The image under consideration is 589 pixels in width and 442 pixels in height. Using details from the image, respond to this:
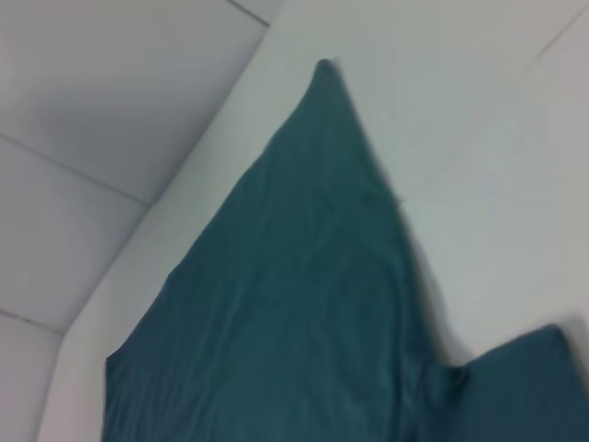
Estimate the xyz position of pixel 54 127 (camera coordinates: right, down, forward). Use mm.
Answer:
(-386, -150, 979)

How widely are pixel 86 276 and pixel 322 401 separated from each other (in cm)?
89.3

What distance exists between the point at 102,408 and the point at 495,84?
0.672m

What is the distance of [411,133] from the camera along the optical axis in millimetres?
448

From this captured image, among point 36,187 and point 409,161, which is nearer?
point 409,161

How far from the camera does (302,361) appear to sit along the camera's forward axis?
439 mm

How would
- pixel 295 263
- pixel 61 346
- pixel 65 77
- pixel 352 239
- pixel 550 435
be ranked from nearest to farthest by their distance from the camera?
pixel 550 435 < pixel 352 239 < pixel 295 263 < pixel 65 77 < pixel 61 346

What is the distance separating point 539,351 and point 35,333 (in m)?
1.166

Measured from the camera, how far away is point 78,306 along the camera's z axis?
123.0 cm

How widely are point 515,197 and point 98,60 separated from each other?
29.78 inches

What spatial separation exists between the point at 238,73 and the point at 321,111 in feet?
1.299

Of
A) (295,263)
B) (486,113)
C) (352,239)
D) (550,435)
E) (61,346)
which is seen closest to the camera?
(550,435)

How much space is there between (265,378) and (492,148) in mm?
247

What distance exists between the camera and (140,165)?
1.037 meters

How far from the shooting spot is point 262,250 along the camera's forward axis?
0.586 m

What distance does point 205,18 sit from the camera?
0.900m

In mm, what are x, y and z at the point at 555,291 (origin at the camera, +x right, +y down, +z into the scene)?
(122, 33, 283)

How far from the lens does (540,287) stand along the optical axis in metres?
0.291

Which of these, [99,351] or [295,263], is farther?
[99,351]

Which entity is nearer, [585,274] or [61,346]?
[585,274]

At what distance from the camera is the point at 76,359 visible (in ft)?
3.564

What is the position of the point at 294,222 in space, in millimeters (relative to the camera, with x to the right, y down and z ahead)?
(0, 2, 550)

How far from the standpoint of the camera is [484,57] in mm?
412
